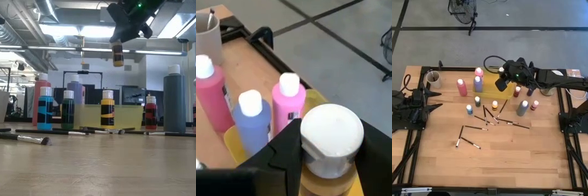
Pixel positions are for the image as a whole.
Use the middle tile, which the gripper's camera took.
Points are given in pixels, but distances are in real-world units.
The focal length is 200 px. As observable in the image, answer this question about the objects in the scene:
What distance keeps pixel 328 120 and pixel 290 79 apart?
0.19 m

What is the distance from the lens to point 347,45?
6.370 feet

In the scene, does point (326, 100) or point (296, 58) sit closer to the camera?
point (326, 100)

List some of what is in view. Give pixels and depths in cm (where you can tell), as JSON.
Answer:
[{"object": "pale cup", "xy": [201, 32]}, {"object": "purple bottle", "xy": [254, 121], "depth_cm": 26.6}]

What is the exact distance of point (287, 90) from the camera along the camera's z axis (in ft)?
0.92

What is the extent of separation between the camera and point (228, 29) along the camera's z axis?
58.0 centimetres

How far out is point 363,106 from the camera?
4.930ft

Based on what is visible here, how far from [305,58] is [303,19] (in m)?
0.62

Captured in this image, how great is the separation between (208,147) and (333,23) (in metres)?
2.07

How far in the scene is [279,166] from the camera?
2.42 inches

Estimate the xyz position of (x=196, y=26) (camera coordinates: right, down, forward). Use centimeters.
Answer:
(-21.2, -15.8, 46.3)

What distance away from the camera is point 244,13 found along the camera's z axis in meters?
2.18

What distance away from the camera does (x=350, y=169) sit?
9.3 cm

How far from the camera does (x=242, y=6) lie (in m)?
2.27

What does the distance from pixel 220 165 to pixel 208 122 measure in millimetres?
95

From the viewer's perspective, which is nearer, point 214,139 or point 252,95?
point 252,95

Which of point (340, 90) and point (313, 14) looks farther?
point (313, 14)

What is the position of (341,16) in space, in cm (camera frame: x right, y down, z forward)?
(53.7, -92.8, 225.9)
